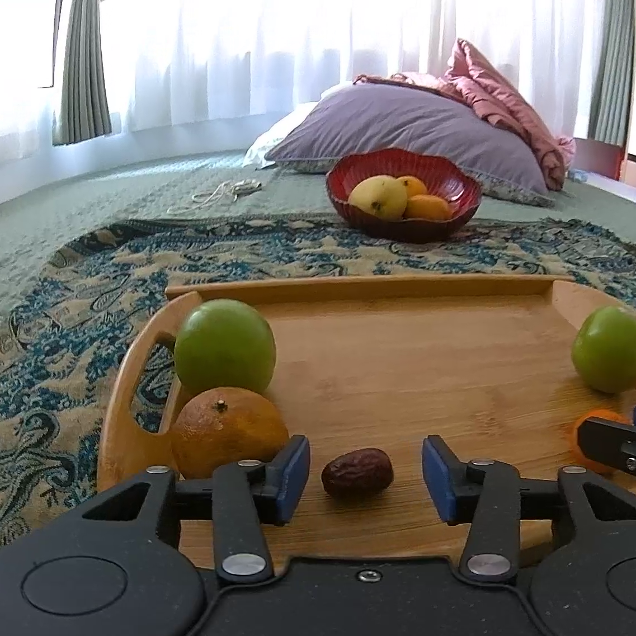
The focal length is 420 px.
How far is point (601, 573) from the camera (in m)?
0.052
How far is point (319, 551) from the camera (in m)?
0.158
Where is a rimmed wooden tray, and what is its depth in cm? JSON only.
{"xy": [399, 375], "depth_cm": 26.2}
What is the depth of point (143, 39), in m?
1.135
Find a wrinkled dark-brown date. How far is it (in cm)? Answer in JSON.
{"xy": [357, 472], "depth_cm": 17.5}
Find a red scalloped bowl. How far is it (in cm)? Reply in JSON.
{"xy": [404, 192], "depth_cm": 51.9}
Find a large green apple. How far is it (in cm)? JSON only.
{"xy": [224, 352], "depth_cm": 20.1}
